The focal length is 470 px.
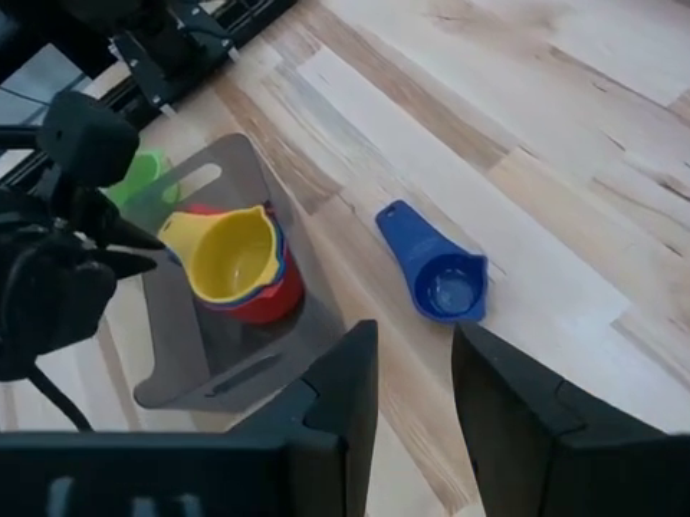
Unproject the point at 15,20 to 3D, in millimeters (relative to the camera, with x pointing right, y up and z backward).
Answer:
(-531, 384, -779)

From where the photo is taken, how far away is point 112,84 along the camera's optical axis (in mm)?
664

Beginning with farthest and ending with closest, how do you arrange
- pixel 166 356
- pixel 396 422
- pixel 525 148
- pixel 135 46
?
pixel 135 46 → pixel 166 356 → pixel 525 148 → pixel 396 422

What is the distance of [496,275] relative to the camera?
0.33 metres

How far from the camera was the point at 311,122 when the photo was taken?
48.4cm

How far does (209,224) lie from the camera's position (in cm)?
37.9

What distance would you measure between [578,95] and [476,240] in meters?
0.15

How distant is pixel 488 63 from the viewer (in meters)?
0.42

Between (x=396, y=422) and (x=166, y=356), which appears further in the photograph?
(x=166, y=356)

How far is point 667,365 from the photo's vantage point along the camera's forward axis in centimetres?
26.6

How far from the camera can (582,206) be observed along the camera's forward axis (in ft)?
1.08

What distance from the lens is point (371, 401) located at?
8.7 cm

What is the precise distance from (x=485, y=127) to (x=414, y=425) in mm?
253

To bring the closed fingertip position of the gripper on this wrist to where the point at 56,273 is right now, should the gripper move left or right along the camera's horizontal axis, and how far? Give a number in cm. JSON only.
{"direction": "left", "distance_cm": 16.3}

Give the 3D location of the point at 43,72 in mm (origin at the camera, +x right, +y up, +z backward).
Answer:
(-531, 329, -850)

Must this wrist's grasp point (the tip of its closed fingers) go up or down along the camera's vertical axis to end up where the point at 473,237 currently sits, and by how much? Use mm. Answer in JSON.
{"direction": "up", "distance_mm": 36}

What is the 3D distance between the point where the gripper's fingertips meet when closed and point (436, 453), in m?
0.22

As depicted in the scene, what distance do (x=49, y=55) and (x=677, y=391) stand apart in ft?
3.43

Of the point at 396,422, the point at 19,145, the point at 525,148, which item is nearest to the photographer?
the point at 396,422

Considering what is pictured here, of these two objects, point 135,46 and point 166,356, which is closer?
point 166,356

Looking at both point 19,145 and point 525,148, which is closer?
point 525,148

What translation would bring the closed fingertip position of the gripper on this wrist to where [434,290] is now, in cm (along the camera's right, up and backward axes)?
(4.9, -0.4, -22.9)

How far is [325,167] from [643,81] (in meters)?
0.28

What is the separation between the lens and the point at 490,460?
7.8 cm

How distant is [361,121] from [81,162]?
261mm

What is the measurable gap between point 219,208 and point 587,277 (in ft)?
0.97

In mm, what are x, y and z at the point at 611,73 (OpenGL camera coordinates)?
(219, 152, -367)
